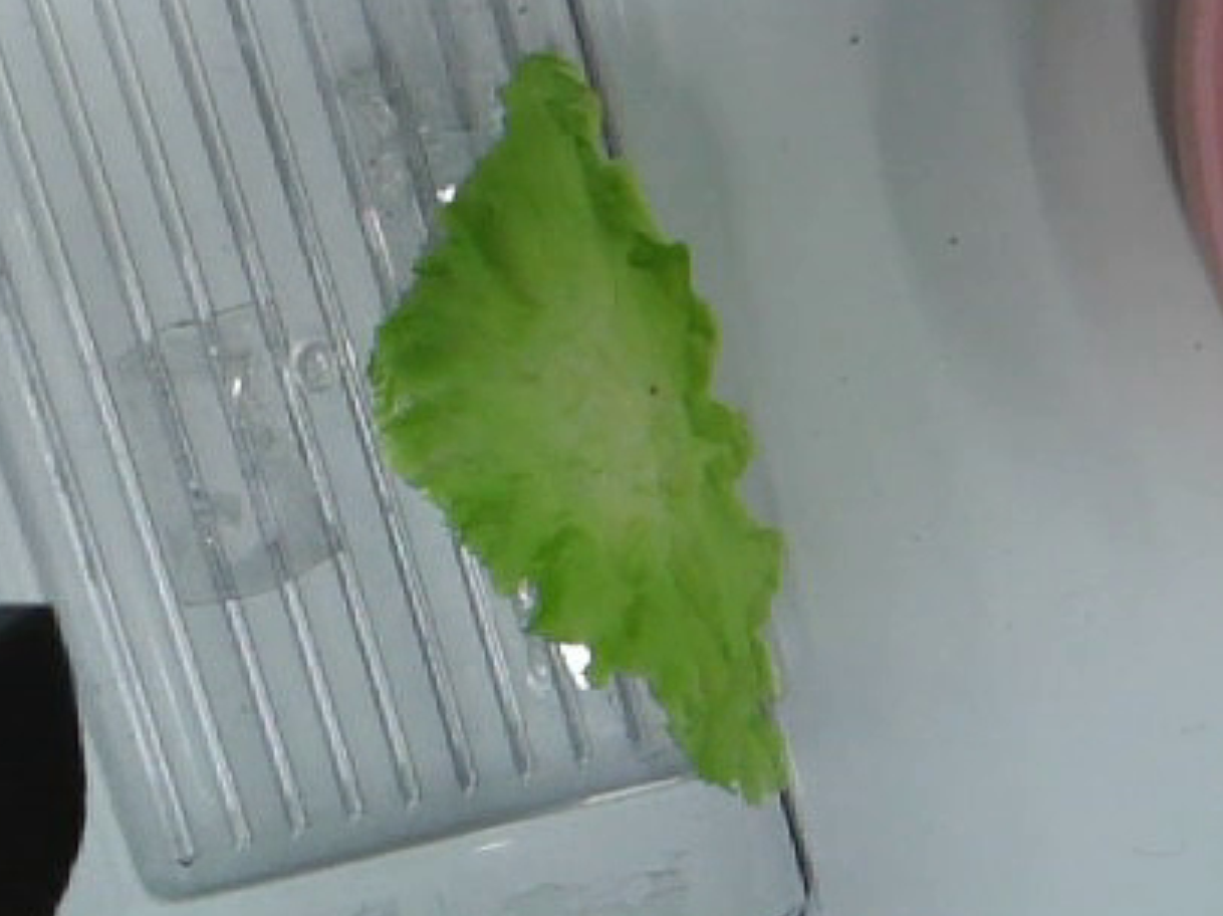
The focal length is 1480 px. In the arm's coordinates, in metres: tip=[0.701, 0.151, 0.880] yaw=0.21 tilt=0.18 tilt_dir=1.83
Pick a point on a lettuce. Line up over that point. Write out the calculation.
Lettuce: pixel (543, 354)
Going straight down, the gripper lands at: (663, 387)
Gap right in the image ≈ -0.020 m
Gap up in the image ≈ -0.001 m
Image right, in the arm's axes = (cos(yaw), sin(yaw)) = (cos(0.21), sin(0.21)) = (0.978, 0.208)
Image up, in the arm's axes = (-sin(yaw), cos(yaw)) = (-0.208, 0.978)
Move = gap right × image right + gap up × image up = -0.020 × (0.978, 0.208) + (-0.001) × (-0.208, 0.978) = (-0.019, -0.005) m
Goal = tip + move = (0.701, 0.151) + (-0.019, -0.005) = (0.682, 0.146) m
Length of the move = √((-0.019)² + (-0.005)²) = 0.01965 m
Lined up already (within 0.02 m)? 0.01965 < 0.02, so yes
